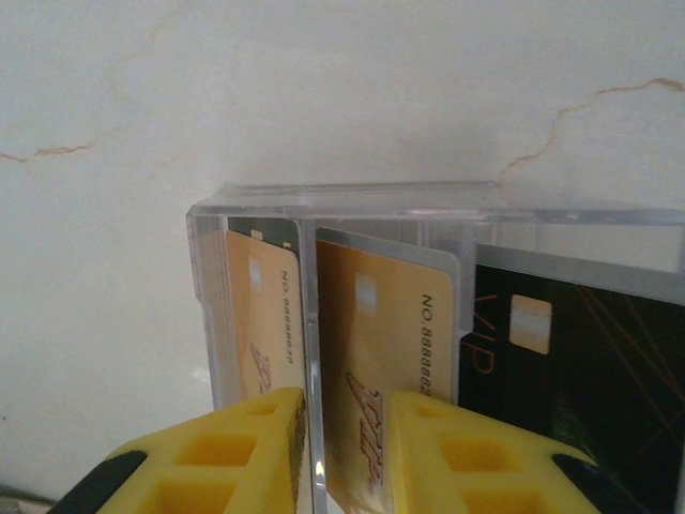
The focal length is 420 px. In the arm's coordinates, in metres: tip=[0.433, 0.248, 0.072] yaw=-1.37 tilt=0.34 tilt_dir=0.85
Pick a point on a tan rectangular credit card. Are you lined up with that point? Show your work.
Tan rectangular credit card: pixel (389, 295)
Going straight down, the gripper lands at: (354, 388)
Error right in the picture ≈ 0.008 m
Error up in the picture ≈ 0.026 m
Picture right, in the arm's axes = (cos(yaw), sin(yaw)) = (cos(-1.37), sin(-1.37)) = (0.199, -0.980)
Picture up, in the arm's axes = (-sin(yaw), cos(yaw)) = (0.980, 0.199)
Move = error right × picture right + error up × picture up = 0.008 × (0.199, -0.980) + 0.026 × (0.980, 0.199) = (0.027, -0.003) m
Goal = tip + move = (0.433, 0.248) + (0.027, -0.003) = (0.460, 0.245) m
Distance to move = √(0.027² + (-0.003)²) = 0.027 m
Lined up (within 0.02 m)? 0.027 ≥ 0.02, so no
